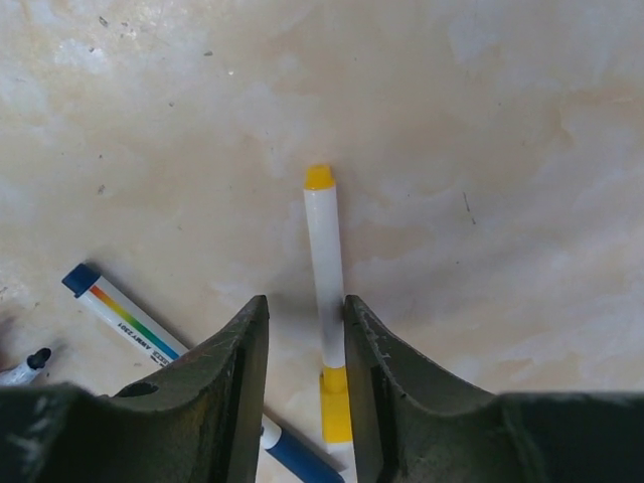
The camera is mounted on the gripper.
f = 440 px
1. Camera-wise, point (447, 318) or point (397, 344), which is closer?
Point (397, 344).
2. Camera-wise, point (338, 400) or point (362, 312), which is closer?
Point (362, 312).
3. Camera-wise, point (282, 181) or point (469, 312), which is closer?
Point (282, 181).
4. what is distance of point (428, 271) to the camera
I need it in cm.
15.4 centimeters.
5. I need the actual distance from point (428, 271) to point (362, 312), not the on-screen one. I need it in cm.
4.1 centimeters.
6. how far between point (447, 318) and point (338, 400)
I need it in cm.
5.2 centimeters.
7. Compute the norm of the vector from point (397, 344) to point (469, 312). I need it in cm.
7.2 centimeters.
